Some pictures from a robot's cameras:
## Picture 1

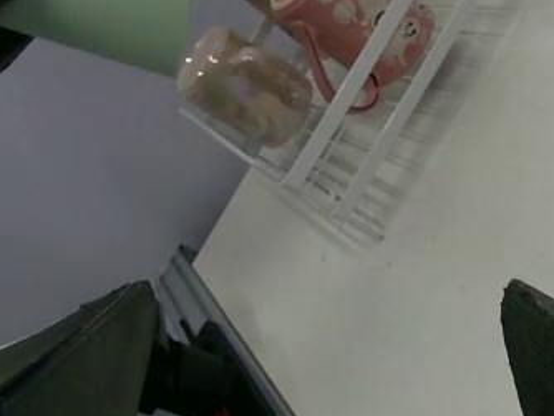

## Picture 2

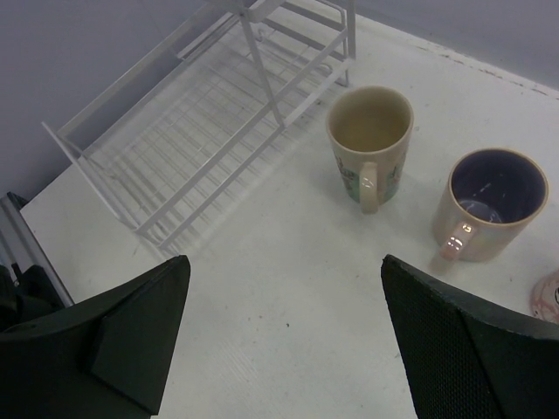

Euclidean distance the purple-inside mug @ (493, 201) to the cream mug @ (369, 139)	16 cm
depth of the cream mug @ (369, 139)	42 cm
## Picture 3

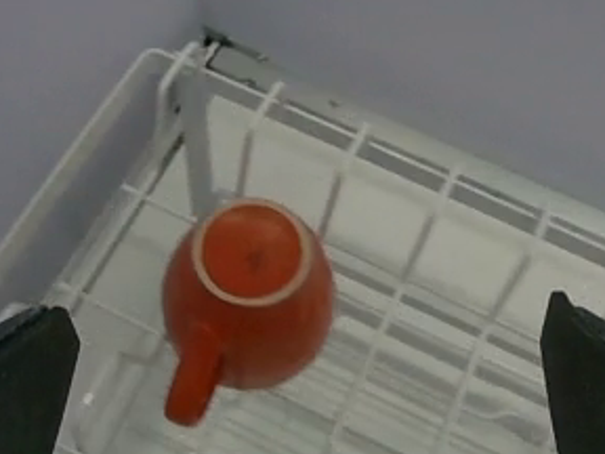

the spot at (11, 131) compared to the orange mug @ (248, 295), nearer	the orange mug @ (248, 295)
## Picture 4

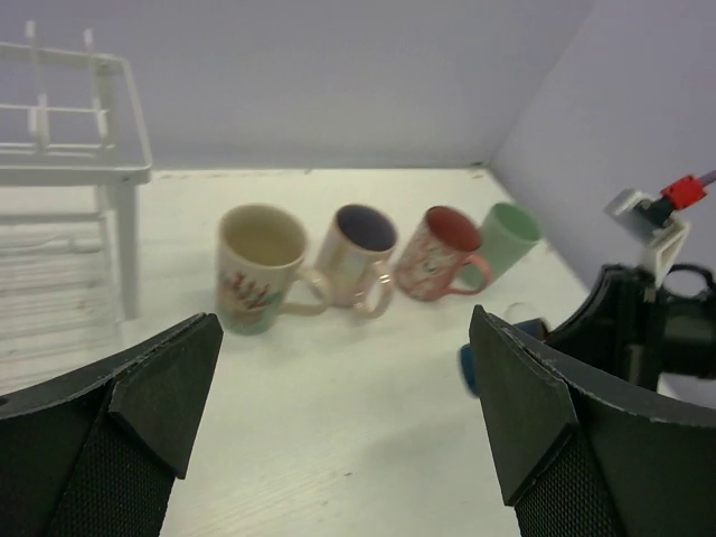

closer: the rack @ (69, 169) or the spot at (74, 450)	the spot at (74, 450)
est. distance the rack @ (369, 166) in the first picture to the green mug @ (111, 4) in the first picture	22 cm
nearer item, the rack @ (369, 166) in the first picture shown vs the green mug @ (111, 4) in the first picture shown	the green mug
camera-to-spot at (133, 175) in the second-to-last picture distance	60 cm
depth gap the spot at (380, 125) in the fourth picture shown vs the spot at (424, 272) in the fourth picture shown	20 cm
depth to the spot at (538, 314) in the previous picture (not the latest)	56 cm
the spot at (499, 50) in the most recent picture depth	78 cm
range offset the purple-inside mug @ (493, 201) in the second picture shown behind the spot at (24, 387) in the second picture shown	33 cm
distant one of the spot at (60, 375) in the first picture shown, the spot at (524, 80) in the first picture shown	the spot at (524, 80) in the first picture shown
